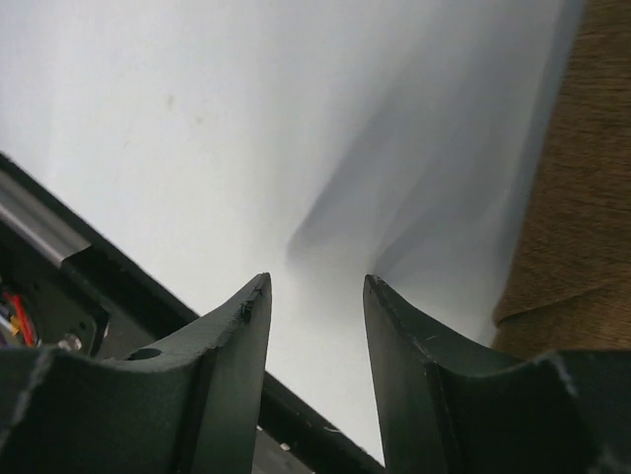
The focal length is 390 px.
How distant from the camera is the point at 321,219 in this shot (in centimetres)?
15.3

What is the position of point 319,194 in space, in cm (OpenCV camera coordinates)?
(0.0, -1.5, 14.9)

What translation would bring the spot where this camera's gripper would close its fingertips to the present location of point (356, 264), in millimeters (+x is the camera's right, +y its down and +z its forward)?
(16, -5, 5)

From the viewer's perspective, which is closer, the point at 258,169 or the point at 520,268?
the point at 520,268

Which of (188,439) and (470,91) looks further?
(470,91)

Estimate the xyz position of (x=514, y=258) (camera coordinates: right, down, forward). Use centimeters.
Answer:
(6.3, 0.8, 12.3)

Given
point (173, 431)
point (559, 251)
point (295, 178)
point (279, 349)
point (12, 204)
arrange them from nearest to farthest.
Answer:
1. point (173, 431)
2. point (559, 251)
3. point (295, 178)
4. point (279, 349)
5. point (12, 204)

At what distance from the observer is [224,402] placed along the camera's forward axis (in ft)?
0.259

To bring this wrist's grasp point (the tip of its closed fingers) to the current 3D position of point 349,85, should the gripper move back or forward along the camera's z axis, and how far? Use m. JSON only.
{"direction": "back", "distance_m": 0.021}

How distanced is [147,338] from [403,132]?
0.625 feet

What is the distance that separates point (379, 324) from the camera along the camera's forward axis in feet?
0.366

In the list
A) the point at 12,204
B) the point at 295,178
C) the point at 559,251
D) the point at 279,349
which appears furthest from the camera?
the point at 12,204

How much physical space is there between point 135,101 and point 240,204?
0.065m

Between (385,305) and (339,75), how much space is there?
77 mm

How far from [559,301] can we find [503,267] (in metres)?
0.021

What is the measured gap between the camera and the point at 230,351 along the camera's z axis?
0.084 m

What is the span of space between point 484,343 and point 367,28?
0.393 ft

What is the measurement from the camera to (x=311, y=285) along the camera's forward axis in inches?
6.63

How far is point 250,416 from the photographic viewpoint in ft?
0.355

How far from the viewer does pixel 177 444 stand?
0.060 meters

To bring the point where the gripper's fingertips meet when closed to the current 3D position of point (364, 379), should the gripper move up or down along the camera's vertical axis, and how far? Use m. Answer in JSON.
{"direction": "down", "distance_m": 0.052}

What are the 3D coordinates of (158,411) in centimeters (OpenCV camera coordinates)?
(-2.1, 2.3, 5.0)

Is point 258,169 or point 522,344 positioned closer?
point 522,344

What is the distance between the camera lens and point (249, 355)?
0.345ft

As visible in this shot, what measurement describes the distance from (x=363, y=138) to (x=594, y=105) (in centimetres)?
6.6

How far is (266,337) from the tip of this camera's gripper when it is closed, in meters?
0.030

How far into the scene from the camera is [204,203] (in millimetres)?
174
